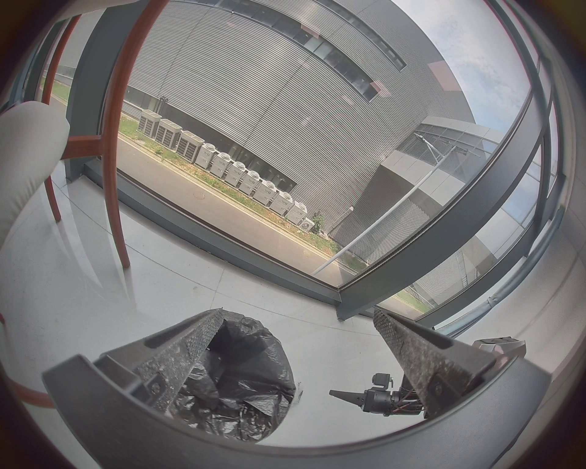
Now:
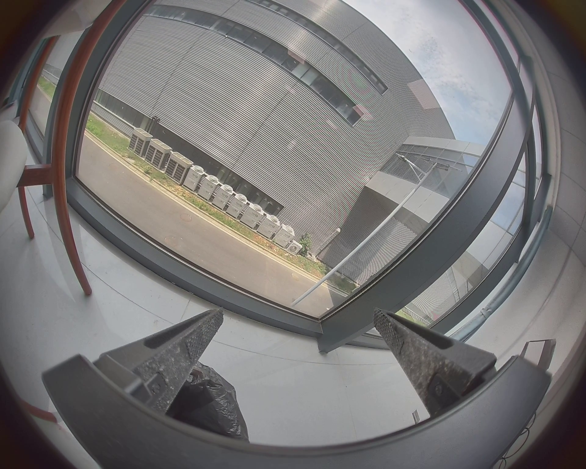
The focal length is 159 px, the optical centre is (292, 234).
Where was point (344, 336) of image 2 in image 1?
[358, 305]
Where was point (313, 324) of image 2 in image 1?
[333, 292]
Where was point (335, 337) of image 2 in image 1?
[350, 306]
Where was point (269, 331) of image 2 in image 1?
[294, 297]
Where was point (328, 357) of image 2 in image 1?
[346, 325]
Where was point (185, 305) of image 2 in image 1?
[220, 273]
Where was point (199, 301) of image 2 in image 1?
[233, 269]
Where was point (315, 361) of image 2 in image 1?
[335, 326]
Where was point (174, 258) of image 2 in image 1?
[208, 229]
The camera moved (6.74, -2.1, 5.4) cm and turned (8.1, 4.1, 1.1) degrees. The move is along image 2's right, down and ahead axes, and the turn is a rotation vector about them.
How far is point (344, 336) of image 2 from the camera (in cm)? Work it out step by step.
Match in image 1: (358, 305)
Lens distortion: too large to triangulate
Estimated depth ≈ 62.8 cm
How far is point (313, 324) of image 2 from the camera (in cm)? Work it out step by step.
Match in image 1: (333, 292)
Lens distortion: too large to triangulate
Estimated depth ≈ 73.1 cm
